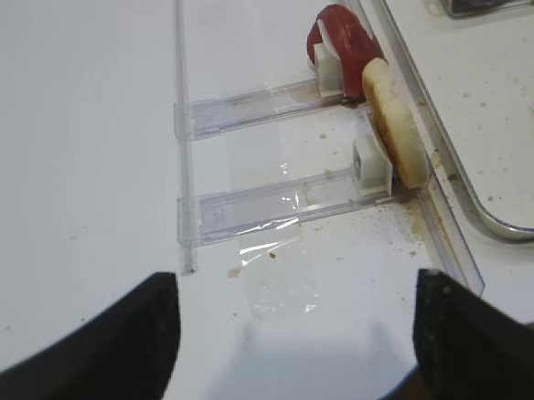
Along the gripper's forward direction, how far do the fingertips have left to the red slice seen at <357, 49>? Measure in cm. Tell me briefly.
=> 24.4 cm in the pointing direction.
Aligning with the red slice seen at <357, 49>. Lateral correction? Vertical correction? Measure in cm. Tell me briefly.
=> Translate 4.8 cm right and 5.1 cm up.
